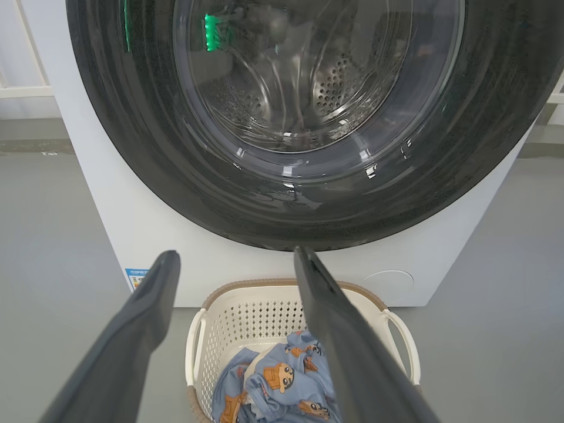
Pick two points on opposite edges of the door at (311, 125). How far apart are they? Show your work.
Real size ~ 43.4 cm
Opposite edges: (103, 125), (530, 125)
Apparent size = 530 - 103 = 427 px
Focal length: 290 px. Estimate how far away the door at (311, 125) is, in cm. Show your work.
Distance = focal length * real size / apparent size = 290 * 43.4 / 427 = 29.5 cm
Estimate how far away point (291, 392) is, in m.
0.366
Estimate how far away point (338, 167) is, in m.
0.376
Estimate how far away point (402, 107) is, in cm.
34.0
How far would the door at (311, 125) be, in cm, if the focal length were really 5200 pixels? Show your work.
Distance = focal length * real size / apparent size = 5200 * 43.4 / 427 = 528.5 cm
